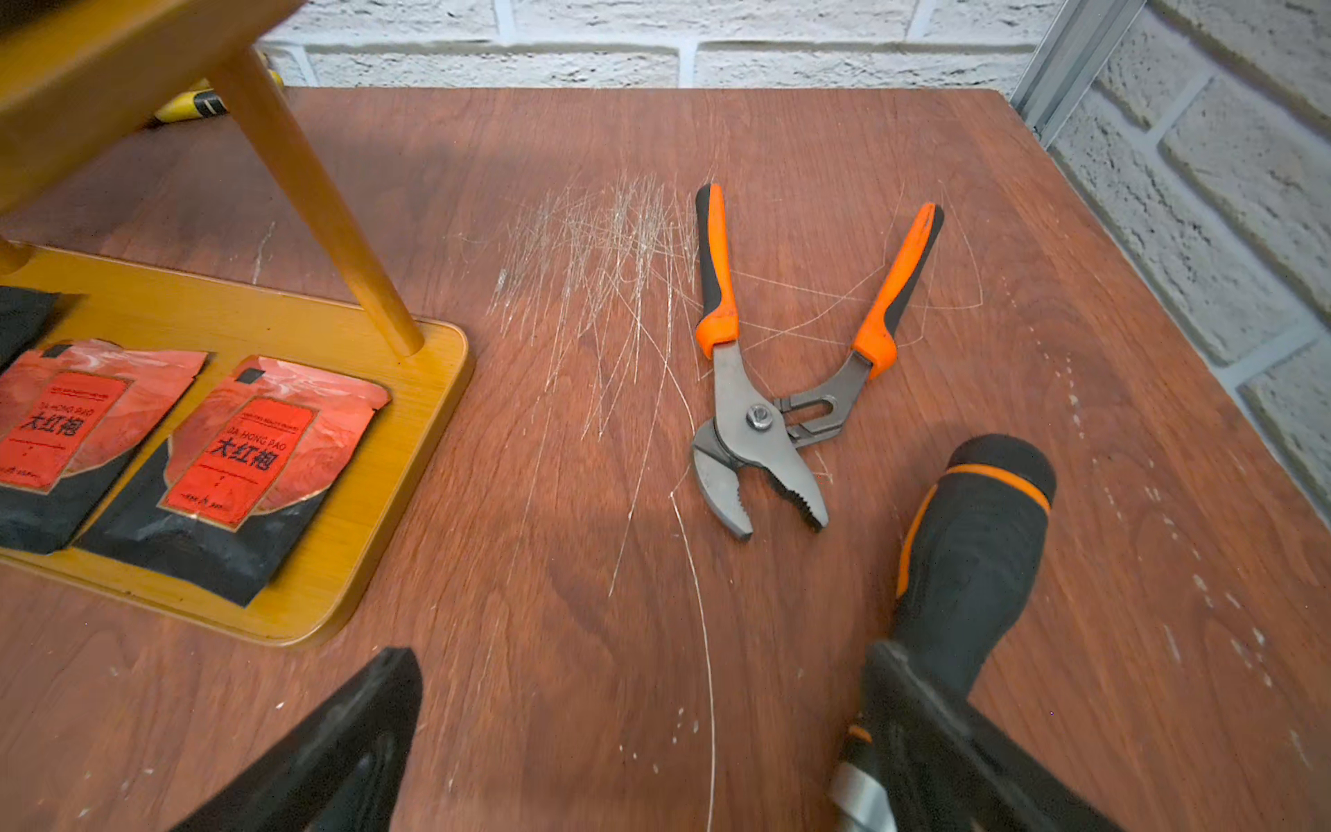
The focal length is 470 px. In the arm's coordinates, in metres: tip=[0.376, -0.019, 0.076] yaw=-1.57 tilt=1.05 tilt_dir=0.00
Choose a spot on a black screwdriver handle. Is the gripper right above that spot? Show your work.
Black screwdriver handle: pixel (972, 549)
Going straight down, the gripper lands at: (645, 700)
Offset right in the image ~ 0.104 m
Offset up in the image ~ 0.038 m
Image right, in the arm's axes = (cos(yaw), sin(yaw)) = (cos(-1.57), sin(-1.57)) = (0.001, -1.000)
Image up, in the arm's axes = (-sin(yaw), cos(yaw)) = (1.000, 0.001)
Move = offset right * image right + offset up * image up = 0.104 * (0.001, -1.000) + 0.038 * (1.000, 0.001) = (0.038, -0.104) m
Goal = tip + move = (0.376, -0.019) + (0.038, -0.104) = (0.414, -0.123) m
Length of the move = sqrt(0.038**2 + (-0.104)**2) = 0.111 m
Lined up (within 0.02 m)? 0.111 >= 0.02, so no
